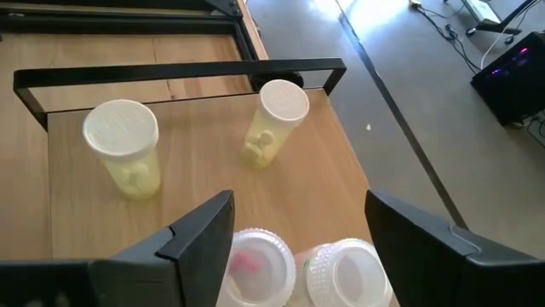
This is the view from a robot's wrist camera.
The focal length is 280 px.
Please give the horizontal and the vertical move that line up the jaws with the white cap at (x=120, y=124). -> 2.9 inches to the left / 1.1 inches up
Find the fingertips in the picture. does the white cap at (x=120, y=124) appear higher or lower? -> higher
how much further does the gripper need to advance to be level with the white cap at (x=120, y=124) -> 0.4 inches
